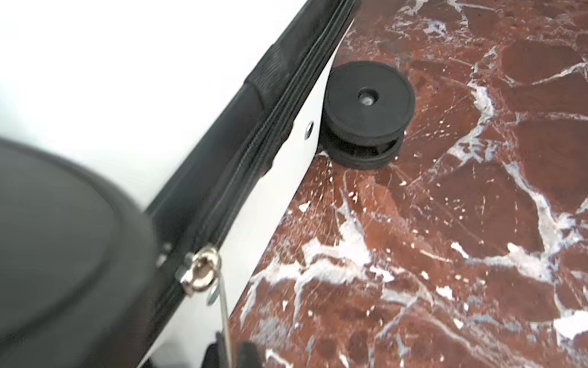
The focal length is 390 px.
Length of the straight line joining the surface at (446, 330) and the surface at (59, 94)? 20.8 cm
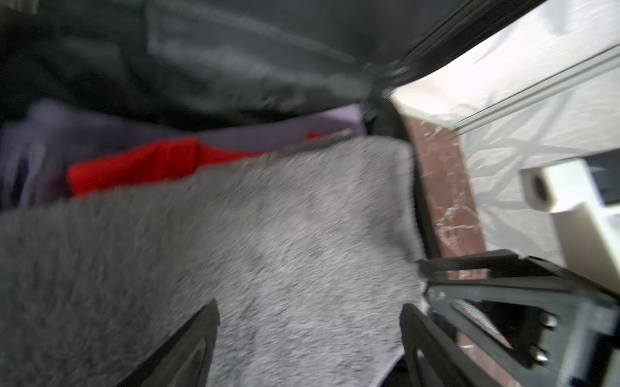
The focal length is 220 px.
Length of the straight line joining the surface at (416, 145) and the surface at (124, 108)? 52.1 cm
